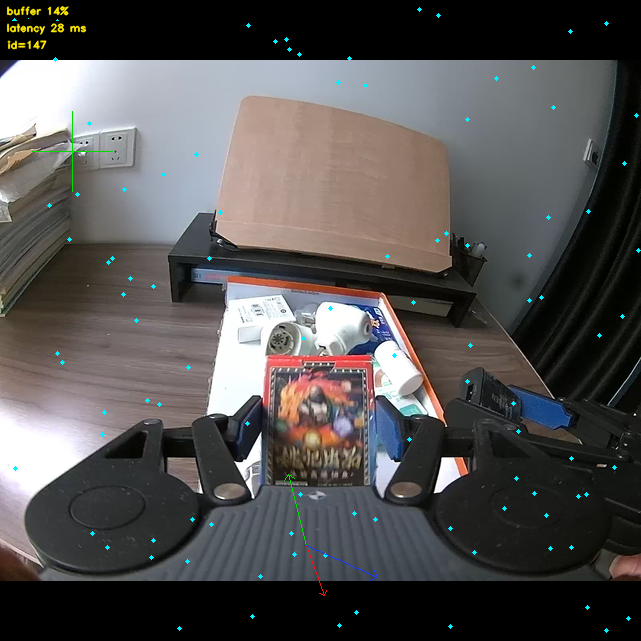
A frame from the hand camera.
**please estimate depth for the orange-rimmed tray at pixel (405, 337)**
Somewhere near 36.8 cm.

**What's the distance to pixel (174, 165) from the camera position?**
That's 46.3 cm.

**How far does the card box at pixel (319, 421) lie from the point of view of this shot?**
Roughly 13.6 cm.

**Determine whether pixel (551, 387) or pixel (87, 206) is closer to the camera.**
I'd say pixel (87, 206).

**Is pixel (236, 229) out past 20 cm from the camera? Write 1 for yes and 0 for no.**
1

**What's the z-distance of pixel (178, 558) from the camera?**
I'd say 3.8 cm.

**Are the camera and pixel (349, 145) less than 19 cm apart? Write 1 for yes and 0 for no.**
0

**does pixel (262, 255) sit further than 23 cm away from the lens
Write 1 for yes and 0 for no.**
1

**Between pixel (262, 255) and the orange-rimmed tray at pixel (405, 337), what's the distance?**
About 22.1 cm, straight-line.

